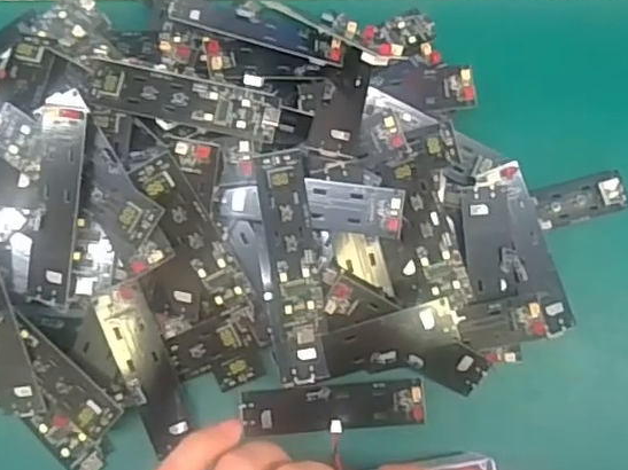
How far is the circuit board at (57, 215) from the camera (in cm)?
31.5
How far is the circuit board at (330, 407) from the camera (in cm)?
34.1
